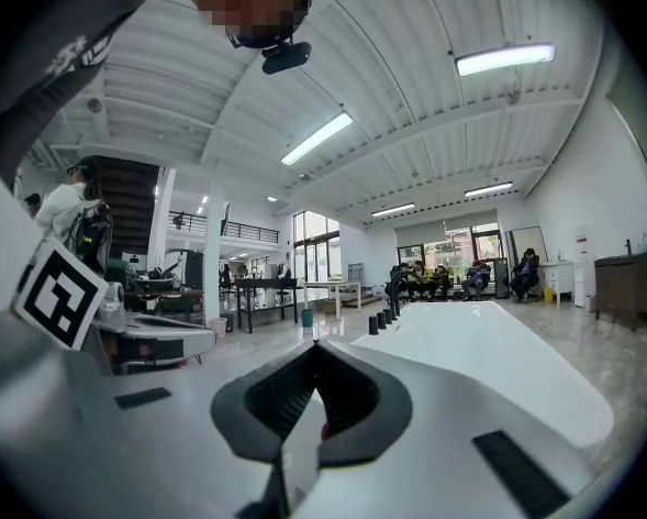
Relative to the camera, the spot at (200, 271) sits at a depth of 261.5 cm.
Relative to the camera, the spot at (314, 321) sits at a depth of 327.4 cm.
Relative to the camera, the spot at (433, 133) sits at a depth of 201.6 cm.
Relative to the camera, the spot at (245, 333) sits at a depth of 240.4 cm.
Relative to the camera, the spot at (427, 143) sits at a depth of 225.6 cm.
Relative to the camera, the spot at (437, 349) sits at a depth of 55.1 cm.
